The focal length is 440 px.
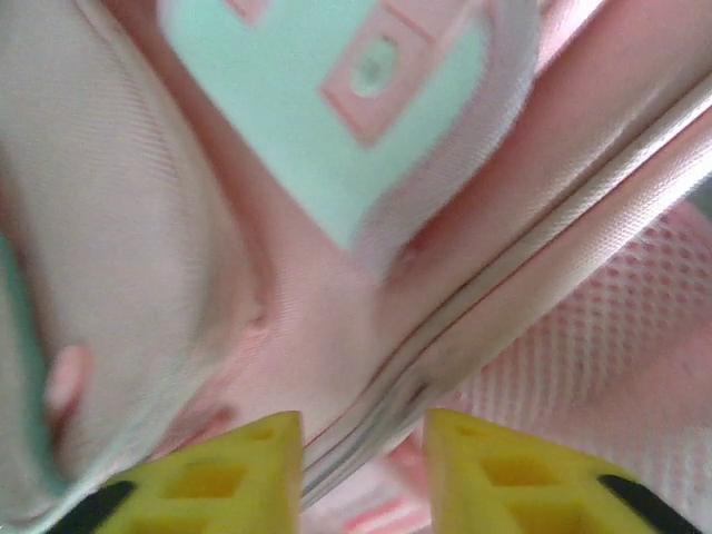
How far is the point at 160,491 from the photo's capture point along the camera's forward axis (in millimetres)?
62

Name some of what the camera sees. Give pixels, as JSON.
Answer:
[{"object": "bag", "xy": [335, 300]}]

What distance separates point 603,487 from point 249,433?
58 mm

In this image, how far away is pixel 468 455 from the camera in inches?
2.77

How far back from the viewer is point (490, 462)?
2.79 inches

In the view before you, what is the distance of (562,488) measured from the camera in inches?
2.38

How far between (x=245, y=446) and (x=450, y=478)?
0.114 feet

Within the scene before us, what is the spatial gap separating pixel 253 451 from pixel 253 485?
10 mm

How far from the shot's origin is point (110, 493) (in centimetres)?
6.2

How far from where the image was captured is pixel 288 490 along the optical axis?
7.3 cm

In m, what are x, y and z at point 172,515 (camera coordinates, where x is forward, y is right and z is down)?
(0.059, -0.025, 0.034)

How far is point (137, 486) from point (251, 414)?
0.212ft

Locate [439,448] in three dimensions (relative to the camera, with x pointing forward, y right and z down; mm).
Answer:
(76, 14, 32)

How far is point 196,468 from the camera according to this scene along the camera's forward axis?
7.0 cm

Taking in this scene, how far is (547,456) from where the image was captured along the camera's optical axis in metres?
0.07
